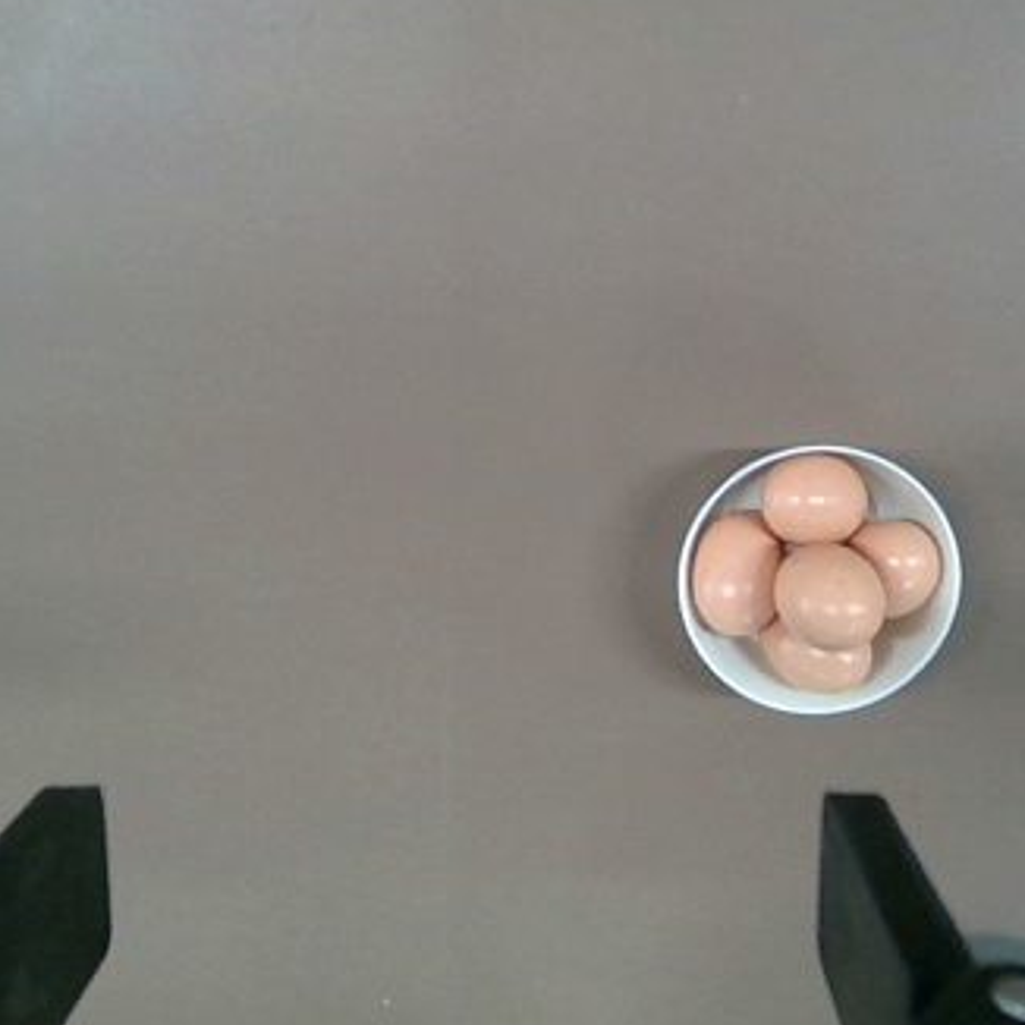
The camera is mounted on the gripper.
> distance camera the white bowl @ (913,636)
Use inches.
I'd estimate 20.5 in.
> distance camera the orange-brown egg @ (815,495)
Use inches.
I'd estimate 19.8 in.
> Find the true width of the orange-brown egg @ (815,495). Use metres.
Looks like 0.044 m.
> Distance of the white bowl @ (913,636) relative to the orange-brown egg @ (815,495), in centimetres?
roughly 7.9 cm
